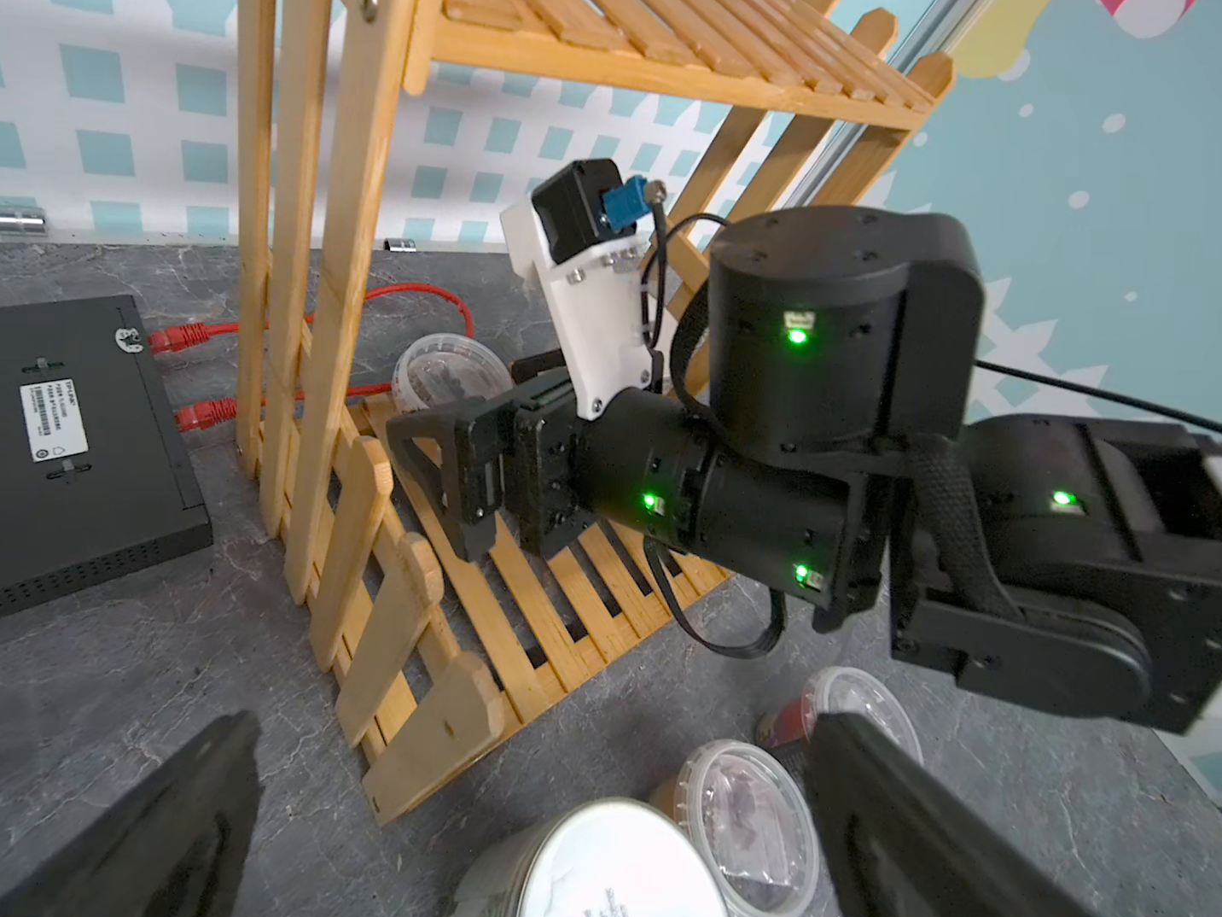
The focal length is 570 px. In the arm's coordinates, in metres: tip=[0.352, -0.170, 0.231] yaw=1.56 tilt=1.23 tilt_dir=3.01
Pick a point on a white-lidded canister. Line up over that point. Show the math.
White-lidded canister: pixel (596, 882)
Where the gripper would land: (354, 894)
Gap right in the picture ~ 0.068 m
Gap up in the picture ~ -0.002 m
Picture right, in the arm's axes = (cos(yaw), sin(yaw)) = (cos(1.56), sin(1.56)) = (0.011, 1.000)
Picture up, in the arm's axes = (-sin(yaw), cos(yaw)) = (-1.000, 0.011)
Move = gap right * picture right + gap up * picture up = 0.068 * (0.011, 1.000) + (-0.002) * (-1.000, 0.011) = (0.003, 0.068) m
Goal = tip + move = (0.352, -0.170) + (0.003, 0.068) = (0.355, -0.102) m
Distance to move = sqrt(0.003**2 + 0.068**2) = 0.068 m
Already lined up (within 0.02 m)? 0.068 >= 0.02, so no
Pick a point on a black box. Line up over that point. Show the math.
Black box: pixel (66, 501)
Where the gripper would land: (354, 894)
Gap right in the picture ~ -0.164 m
Gap up in the picture ~ 0.130 m
Picture right, in the arm's axes = (cos(yaw), sin(yaw)) = (cos(1.56), sin(1.56)) = (0.011, 1.000)
Picture up, in the arm's axes = (-sin(yaw), cos(yaw)) = (-1.000, 0.011)
Move = gap right * picture right + gap up * picture up = -0.164 * (0.011, 1.000) + 0.130 * (-1.000, 0.011) = (-0.132, -0.163) m
Goal = tip + move = (0.352, -0.170) + (-0.132, -0.163) = (0.220, -0.333) m
Distance to move = sqrt((-0.132)**2 + (-0.163)**2) = 0.210 m
Already lined up (within 0.02 m)? 0.210 >= 0.02, so no
